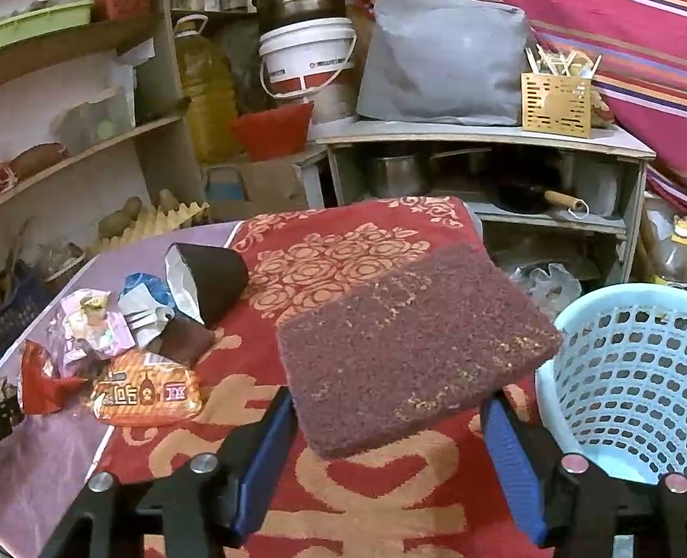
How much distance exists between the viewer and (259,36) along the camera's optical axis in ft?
3.185

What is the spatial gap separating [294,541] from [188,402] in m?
0.135

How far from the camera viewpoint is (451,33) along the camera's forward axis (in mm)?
689

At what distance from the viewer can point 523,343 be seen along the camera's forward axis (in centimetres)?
10.0

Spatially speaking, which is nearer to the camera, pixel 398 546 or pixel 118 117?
pixel 398 546

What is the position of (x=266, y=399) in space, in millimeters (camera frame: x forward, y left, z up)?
(267, 59, -90)

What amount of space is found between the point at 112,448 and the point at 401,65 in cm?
92.7

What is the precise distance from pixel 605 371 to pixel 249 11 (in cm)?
140.4

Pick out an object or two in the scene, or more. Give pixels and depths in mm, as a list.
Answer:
- blue basket (684, 398): 248 mm

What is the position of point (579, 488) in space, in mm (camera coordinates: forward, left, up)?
(56, -47, -43)

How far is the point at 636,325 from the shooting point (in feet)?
0.882

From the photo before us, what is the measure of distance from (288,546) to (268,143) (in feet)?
2.926

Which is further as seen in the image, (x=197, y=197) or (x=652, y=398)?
(x=197, y=197)

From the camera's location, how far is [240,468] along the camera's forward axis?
74 millimetres

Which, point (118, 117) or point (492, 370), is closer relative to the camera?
point (492, 370)

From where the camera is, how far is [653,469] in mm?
280

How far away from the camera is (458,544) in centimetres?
14.8

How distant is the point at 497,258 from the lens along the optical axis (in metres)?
0.979
